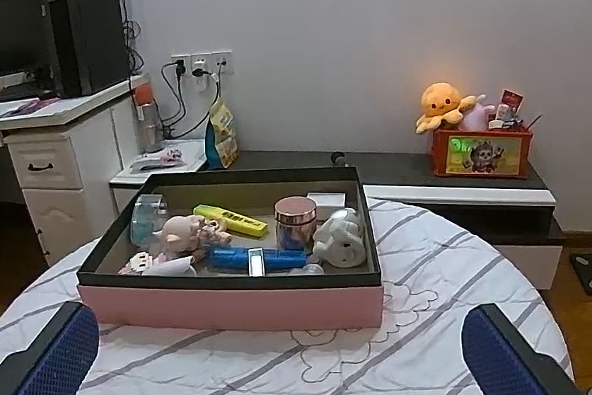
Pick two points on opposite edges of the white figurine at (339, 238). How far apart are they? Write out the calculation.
Actual size ≈ 5.0 cm
Edges: (313, 241), (363, 236)
Size in the image = √((363 - 313)² + (241 - 236)²) = 50 px
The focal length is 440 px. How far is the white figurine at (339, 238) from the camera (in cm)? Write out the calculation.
Distance from the camera = focal length · actual size / size in the image = 440 · 5.0 / 50 = 44.0 cm
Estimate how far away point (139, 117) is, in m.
1.58
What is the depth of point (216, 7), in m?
1.48
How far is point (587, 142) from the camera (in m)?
1.35
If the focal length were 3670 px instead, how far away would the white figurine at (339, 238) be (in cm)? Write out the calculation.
Distance from the camera = focal length · actual size / size in the image = 3670 · 5.0 / 50 = 367.0 cm
